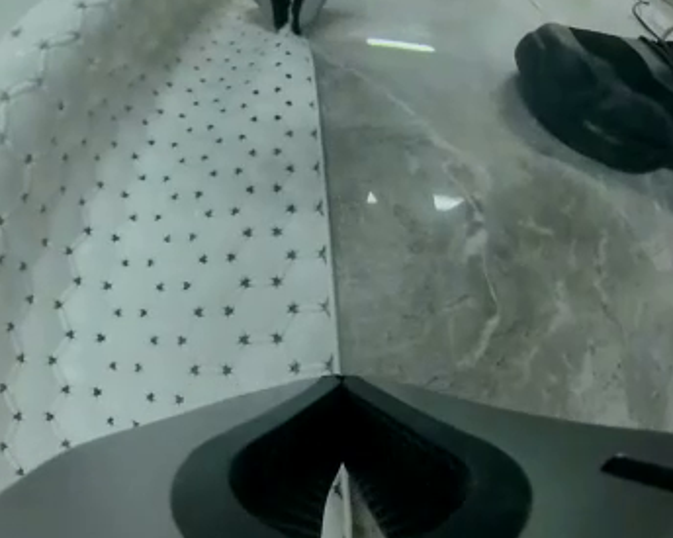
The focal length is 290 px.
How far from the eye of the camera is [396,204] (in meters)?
0.143

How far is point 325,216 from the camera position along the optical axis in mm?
143

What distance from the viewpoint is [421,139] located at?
153 mm

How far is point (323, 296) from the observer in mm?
135

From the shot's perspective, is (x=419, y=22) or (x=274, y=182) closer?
(x=274, y=182)

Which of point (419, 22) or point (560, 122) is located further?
point (419, 22)

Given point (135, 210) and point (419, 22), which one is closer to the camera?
point (135, 210)

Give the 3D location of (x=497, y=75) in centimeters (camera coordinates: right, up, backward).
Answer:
(12.3, 14.3, -17.8)

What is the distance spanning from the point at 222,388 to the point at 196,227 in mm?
75

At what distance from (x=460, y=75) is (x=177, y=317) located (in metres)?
0.231

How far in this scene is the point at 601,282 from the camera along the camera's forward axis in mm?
130

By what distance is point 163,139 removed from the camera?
14.3 cm

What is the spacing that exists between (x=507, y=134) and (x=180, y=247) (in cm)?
19.8

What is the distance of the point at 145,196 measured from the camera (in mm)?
135

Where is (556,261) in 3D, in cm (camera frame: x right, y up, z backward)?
(11.3, 0.1, -13.3)

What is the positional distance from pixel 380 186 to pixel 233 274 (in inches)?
3.29

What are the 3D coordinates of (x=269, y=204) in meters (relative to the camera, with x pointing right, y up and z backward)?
(-0.033, 0.031, -0.141)

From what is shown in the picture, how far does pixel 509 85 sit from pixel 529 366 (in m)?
0.192

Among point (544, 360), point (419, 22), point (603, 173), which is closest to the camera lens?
point (544, 360)

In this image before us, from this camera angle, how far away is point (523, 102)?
0.170 m

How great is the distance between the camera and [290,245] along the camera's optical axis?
0.453ft

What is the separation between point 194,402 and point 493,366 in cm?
13.6

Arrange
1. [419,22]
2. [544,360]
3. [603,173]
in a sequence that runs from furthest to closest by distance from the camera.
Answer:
[419,22] > [603,173] > [544,360]
